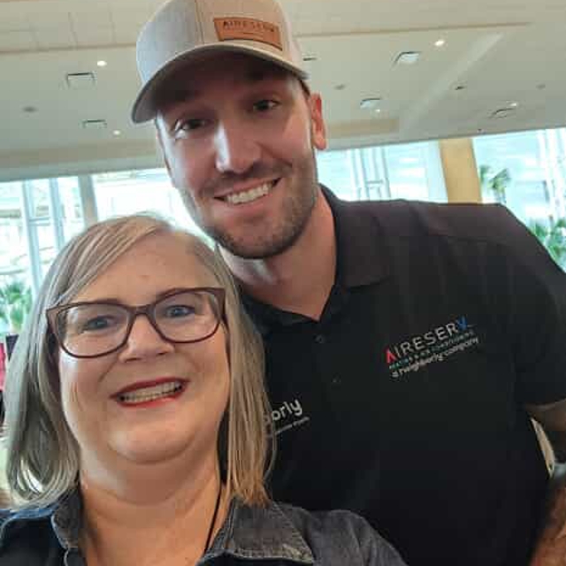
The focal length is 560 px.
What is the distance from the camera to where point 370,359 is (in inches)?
46.4

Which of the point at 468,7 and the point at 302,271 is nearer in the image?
the point at 302,271

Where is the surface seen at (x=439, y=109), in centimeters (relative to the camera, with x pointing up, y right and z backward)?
(250, 226, -805)

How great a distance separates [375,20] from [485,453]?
501cm

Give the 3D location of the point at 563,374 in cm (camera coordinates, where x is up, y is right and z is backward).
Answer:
(-20, 62, -123)

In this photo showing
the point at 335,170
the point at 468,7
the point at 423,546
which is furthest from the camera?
the point at 335,170

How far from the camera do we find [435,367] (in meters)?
1.21

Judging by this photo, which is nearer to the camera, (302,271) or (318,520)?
(318,520)

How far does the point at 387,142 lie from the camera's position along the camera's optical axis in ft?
31.5

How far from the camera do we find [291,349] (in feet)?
3.89

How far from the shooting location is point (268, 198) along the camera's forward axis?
3.69 feet

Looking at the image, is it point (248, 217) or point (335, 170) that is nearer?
point (248, 217)

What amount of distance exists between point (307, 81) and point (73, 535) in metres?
1.02

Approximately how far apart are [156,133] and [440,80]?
22.2 feet

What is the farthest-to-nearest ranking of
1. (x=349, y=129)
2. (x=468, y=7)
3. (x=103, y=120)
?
(x=349, y=129), (x=103, y=120), (x=468, y=7)

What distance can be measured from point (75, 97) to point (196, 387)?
6.06 metres

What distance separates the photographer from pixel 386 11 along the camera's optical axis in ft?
16.9

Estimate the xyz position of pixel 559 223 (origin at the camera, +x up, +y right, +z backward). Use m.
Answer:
(1.11, 5.14, -10.41)

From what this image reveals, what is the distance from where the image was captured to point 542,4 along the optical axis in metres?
5.43

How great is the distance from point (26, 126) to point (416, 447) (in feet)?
22.9

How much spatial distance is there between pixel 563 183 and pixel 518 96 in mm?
4041

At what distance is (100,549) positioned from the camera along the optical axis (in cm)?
98

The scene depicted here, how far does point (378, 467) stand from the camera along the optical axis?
1.13 m
